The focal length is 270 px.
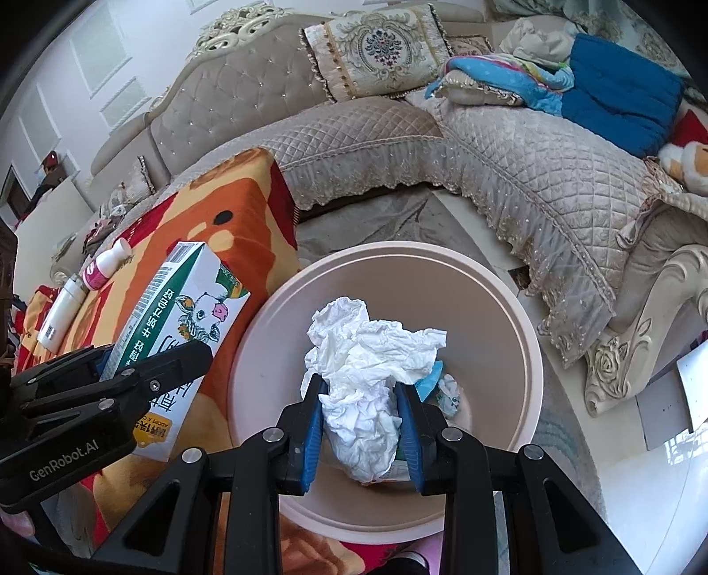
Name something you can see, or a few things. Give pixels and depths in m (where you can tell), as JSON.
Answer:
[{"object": "pink-labelled bottle", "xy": [104, 266]}, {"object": "quilted grey sofa", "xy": [509, 151], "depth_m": 0.497}, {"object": "crumpled white tissue", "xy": [367, 367], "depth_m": 0.110}, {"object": "white tube", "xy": [60, 312]}, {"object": "open bin", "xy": [522, 336], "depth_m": 0.178}]

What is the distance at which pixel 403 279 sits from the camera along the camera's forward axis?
0.28m

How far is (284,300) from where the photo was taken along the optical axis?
27.6 centimetres

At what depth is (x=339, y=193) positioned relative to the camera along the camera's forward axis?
1.00 meters

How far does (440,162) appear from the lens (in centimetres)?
89.8

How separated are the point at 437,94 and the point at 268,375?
3.198ft

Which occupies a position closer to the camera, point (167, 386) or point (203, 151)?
point (167, 386)

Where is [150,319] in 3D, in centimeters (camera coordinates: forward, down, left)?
(10.2, 0.2, 9.7)

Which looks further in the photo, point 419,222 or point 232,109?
point 232,109

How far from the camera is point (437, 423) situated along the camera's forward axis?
84 mm

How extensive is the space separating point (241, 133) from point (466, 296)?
153.3cm

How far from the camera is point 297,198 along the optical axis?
38.64 inches

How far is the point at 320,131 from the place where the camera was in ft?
2.71

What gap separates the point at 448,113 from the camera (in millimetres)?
746

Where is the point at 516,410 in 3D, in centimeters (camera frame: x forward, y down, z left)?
(16.8, 7.1, -11.8)

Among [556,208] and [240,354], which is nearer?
[240,354]

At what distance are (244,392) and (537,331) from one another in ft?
2.06

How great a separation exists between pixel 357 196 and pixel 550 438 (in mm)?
1059
